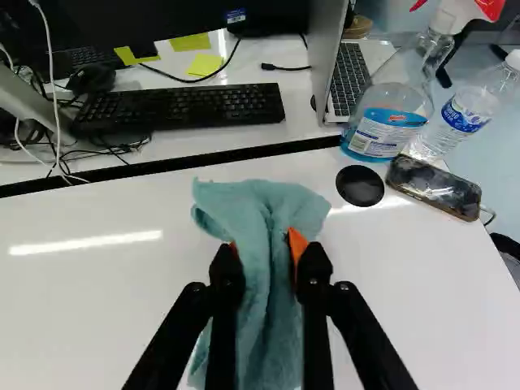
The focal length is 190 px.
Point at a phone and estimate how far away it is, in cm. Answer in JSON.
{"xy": [435, 184], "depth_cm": 35.6}
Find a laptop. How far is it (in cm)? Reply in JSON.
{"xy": [346, 73], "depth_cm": 47.1}
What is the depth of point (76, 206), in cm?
35.5
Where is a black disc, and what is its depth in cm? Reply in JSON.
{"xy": [361, 184], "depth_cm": 36.9}
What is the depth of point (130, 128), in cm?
39.4
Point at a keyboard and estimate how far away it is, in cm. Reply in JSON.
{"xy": [187, 105], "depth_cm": 41.5}
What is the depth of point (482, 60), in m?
1.660
